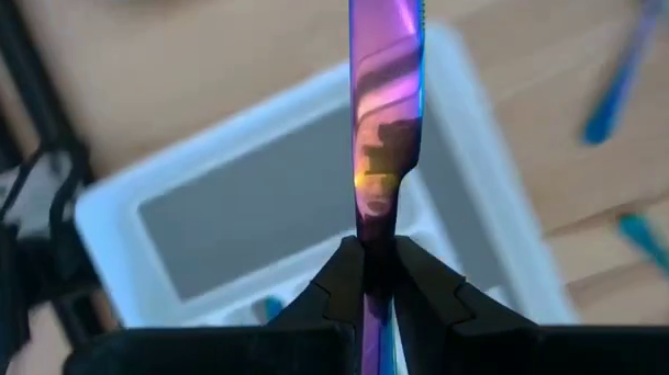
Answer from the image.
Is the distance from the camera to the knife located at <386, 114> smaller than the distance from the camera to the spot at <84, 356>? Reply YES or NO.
NO
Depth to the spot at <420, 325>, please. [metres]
0.071 m
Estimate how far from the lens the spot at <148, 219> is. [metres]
0.311 m
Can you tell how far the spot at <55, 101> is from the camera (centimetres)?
30.2 cm
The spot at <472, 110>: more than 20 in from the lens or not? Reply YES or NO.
NO
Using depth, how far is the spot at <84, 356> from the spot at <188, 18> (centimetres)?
32.2 cm
